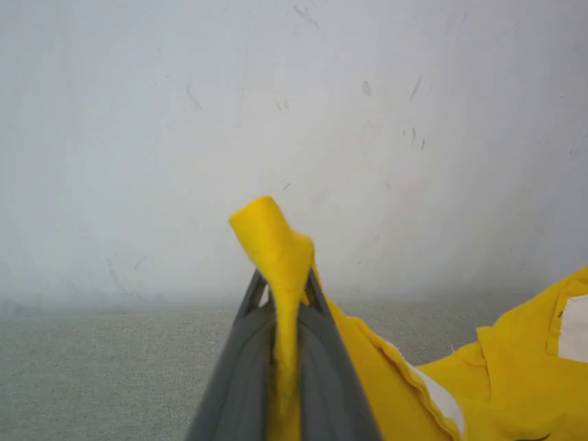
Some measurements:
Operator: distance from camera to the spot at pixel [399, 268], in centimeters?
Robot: 56.0 cm
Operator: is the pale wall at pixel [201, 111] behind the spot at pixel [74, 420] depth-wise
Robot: yes
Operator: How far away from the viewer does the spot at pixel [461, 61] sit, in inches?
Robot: 15.8 in
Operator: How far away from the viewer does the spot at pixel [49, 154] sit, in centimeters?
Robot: 38.9 cm
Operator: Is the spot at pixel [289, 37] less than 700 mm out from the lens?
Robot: yes
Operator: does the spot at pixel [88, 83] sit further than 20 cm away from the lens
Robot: yes
